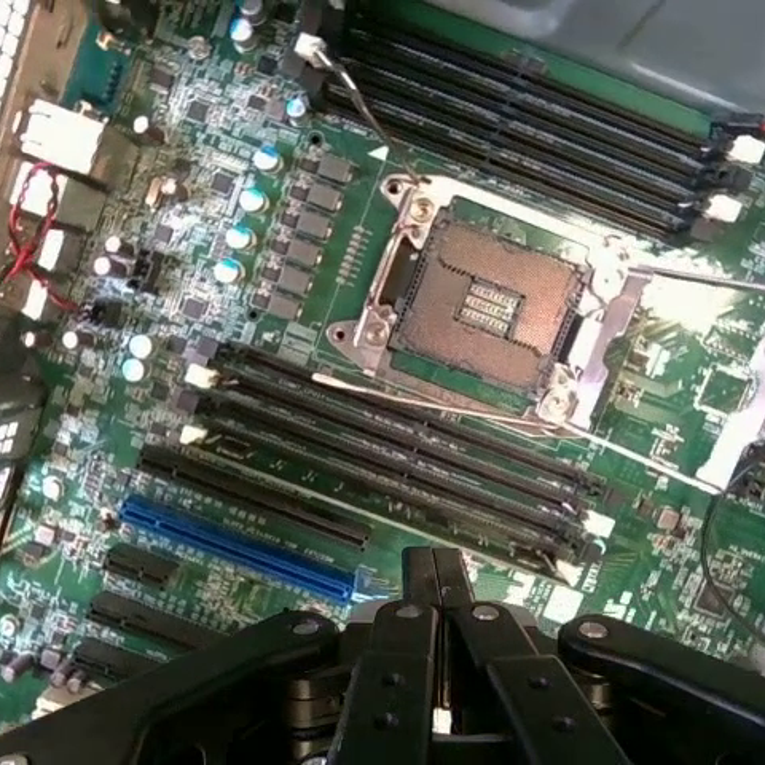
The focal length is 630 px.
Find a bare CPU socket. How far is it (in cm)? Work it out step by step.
Position in the image: (478, 303)
Endpoints: (415, 280), (566, 334)
Span in pixels = sqrt((566 - 415)**2 + (334 - 280)**2) = 160 px
True span ~ 5.8 cm
Depth = focal length * true span / span in pixels = 630 * 5.8 / 160 = 22.8 cm
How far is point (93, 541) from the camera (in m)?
0.240
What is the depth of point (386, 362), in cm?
22.9
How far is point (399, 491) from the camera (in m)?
0.232
